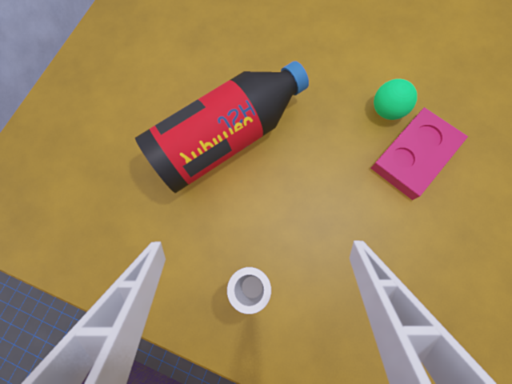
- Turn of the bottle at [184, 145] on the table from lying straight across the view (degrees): 35°
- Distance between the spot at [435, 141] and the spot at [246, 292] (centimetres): 23.7 centimetres
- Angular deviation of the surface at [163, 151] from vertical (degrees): 72°
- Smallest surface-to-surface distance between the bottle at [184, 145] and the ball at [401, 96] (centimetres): 7.0 centimetres
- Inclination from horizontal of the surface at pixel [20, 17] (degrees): 90°
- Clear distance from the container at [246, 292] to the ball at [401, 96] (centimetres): 19.8 centimetres
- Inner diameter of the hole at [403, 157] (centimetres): 2.2 centimetres
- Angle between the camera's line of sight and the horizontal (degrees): 73°
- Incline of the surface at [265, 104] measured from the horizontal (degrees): 40°
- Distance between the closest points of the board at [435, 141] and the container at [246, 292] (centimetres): 15.2 centimetres
